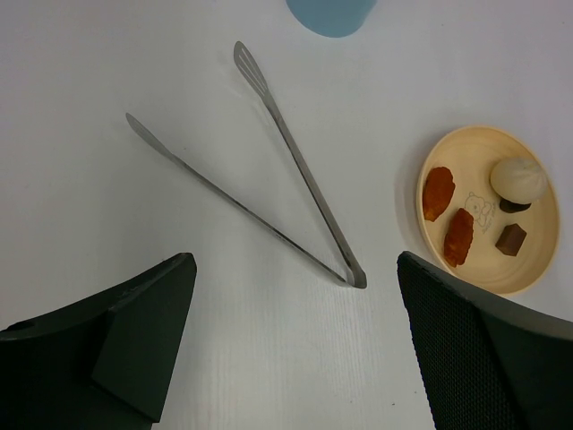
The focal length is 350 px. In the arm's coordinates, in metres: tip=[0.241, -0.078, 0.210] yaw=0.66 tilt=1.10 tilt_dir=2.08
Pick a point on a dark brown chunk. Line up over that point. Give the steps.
Dark brown chunk: pixel (512, 237)
Spot straight below the gripper: (237, 276)
Error right in the image: about 0.316 m
Error up in the image: about 0.046 m
Image right, in the arm's axes = (cos(yaw), sin(yaw)) = (cos(0.66), sin(0.66)) = (0.790, 0.613)
Image up, in the arm's axes = (-sin(yaw), cos(yaw)) = (-0.613, 0.790)
Move = error right * image right + error up * image up = 0.316 * (0.790, 0.613) + 0.046 * (-0.613, 0.790) = (0.221, 0.230) m
New position = tip + move = (0.241, -0.078) + (0.221, 0.230) = (0.462, 0.152) m
Length of the move = sqrt(0.221^2 + 0.230^2) = 0.319 m
Already lined up (within 0.02 m)? 0.319 >= 0.02, so no
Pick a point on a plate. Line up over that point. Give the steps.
Plate: pixel (470, 151)
Spot straight below the gripper: (237, 276)
Error right in the image: about 0.277 m
Error up in the image: about 0.151 m
Image right, in the arm's axes = (cos(yaw), sin(yaw)) = (cos(0.66), sin(0.66)) = (0.790, 0.613)
Image up, in the arm's axes = (-sin(yaw), cos(yaw)) = (-0.613, 0.790)
Move = error right * image right + error up * image up = 0.277 * (0.790, 0.613) + 0.151 * (-0.613, 0.790) = (0.126, 0.289) m
New position = tip + move = (0.241, -0.078) + (0.126, 0.289) = (0.367, 0.211) m
Length of the move = sqrt(0.126^2 + 0.289^2) = 0.315 m
Already lined up (within 0.02 m)? 0.315 >= 0.02, so no
